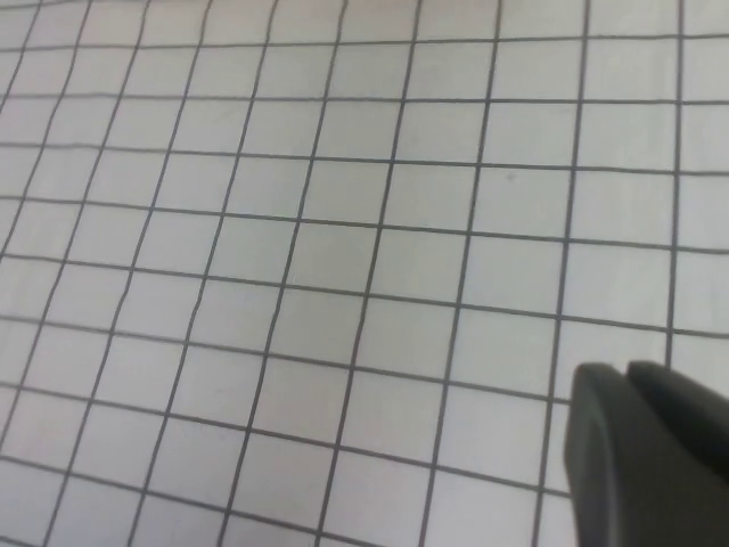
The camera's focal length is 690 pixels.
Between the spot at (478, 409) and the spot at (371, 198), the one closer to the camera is the spot at (478, 409).
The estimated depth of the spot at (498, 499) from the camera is 31.2 cm.
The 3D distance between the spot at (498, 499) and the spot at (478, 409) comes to 4.1 cm.
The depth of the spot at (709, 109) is 34.9 cm.
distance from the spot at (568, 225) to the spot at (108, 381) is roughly 26.4 cm
